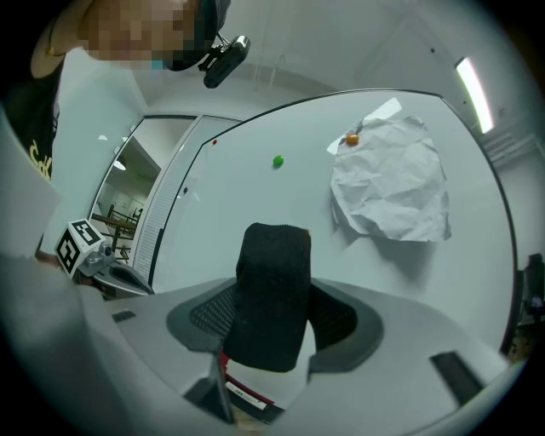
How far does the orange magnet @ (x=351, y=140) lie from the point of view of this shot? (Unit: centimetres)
Around 22.9 centimetres.

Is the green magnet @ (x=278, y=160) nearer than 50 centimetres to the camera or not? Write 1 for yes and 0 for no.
1

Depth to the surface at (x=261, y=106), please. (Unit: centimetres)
It's 122.8 centimetres away.

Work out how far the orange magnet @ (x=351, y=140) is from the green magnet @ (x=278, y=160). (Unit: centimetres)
It's about 17.2 centimetres.

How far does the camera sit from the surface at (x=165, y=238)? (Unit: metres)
Around 0.505 metres.

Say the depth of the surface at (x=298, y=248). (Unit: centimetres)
About 9.6 centimetres from the camera.

